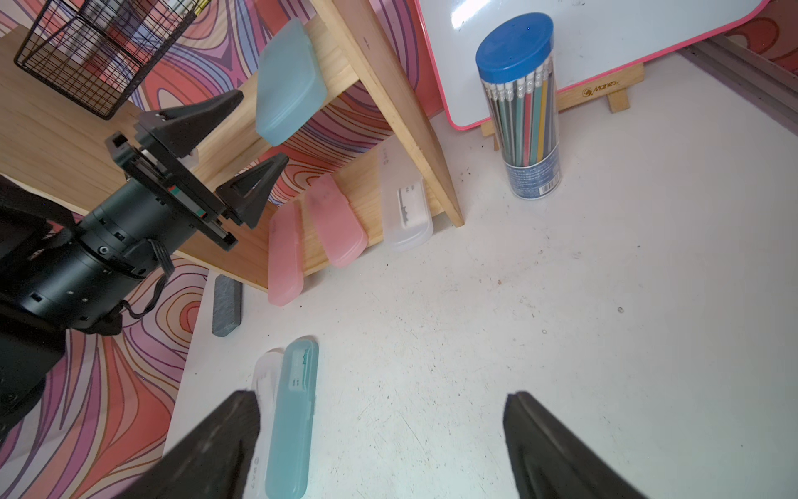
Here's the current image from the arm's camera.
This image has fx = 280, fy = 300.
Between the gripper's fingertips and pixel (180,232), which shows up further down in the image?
the gripper's fingertips
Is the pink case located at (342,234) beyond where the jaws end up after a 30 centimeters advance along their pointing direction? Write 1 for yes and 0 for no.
1
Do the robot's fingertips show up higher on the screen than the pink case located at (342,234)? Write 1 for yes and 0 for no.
0
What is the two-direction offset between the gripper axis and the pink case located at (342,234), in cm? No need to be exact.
left: 8, down: 11
